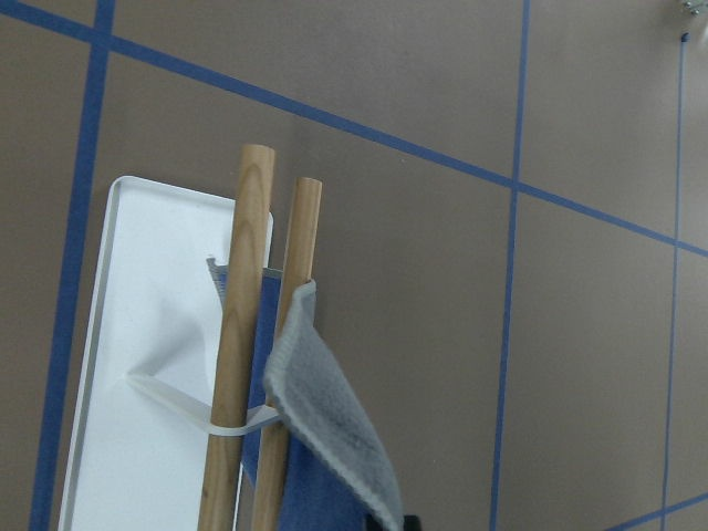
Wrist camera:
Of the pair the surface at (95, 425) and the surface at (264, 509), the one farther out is the surface at (95, 425).
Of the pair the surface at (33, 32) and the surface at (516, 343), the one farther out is the surface at (516, 343).
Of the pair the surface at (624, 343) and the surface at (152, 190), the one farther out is the surface at (624, 343).
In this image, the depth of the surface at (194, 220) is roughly 33.6 cm.
